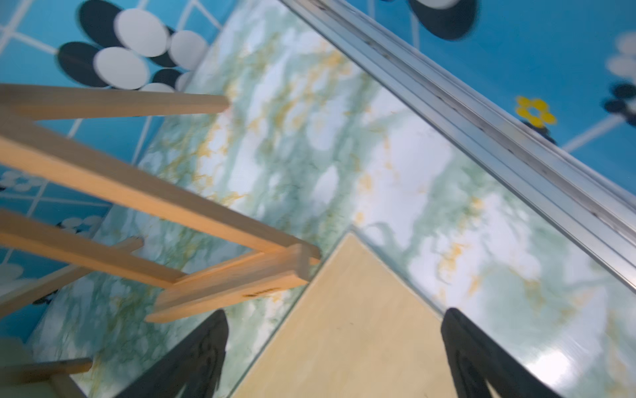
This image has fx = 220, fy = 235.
(1) To aim the TCP right at the bare wooden easel @ (186, 208), is that up or down in the image?
Solution: In the picture, up.
(2) Determine if the end effector, advanced 2 centimetres along its pointing direction, would still be short of the bare wooden easel @ (186, 208). (Y/N)
Solution: Y
(3) Is the bare wooden easel @ (186, 208) positioned to the left or right of the gripper in this frame?
Solution: Left, no doubt.
